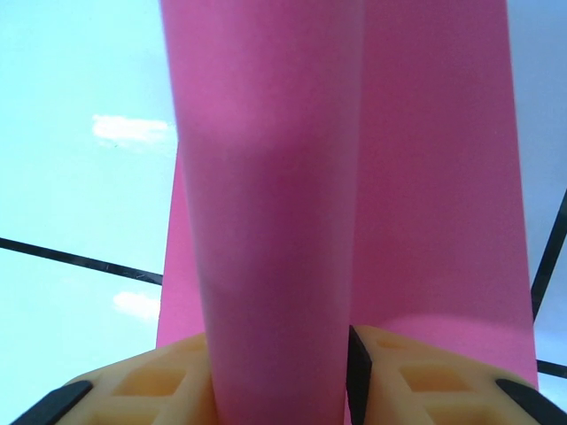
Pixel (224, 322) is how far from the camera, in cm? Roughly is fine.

6 centimetres

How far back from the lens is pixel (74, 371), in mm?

137 millimetres

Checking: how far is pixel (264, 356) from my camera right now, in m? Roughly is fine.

0.06 metres

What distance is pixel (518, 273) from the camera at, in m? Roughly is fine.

0.09 metres

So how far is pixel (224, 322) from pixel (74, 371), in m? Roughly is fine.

0.11 metres

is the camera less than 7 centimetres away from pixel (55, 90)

no

